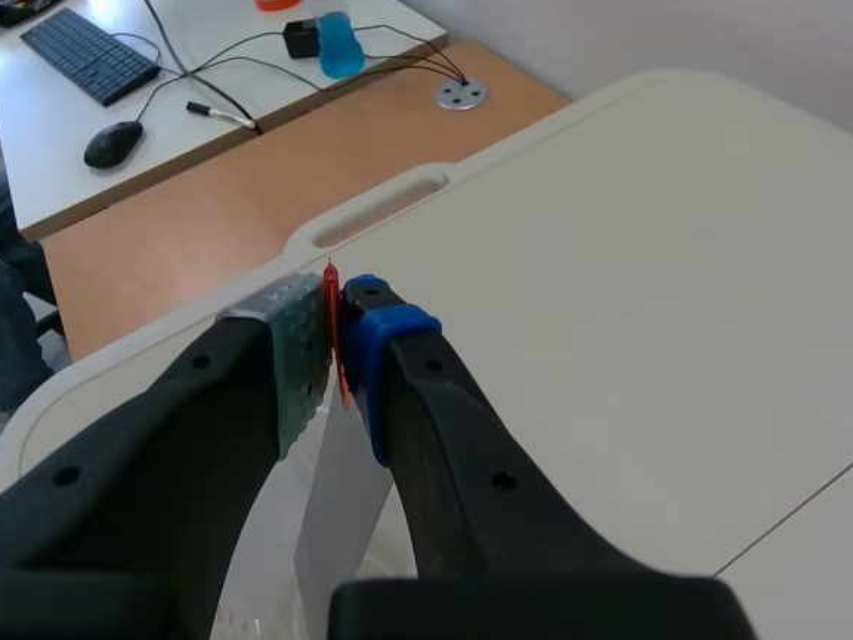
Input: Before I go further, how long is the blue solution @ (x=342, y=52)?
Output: It measures roughly 9.0 cm.
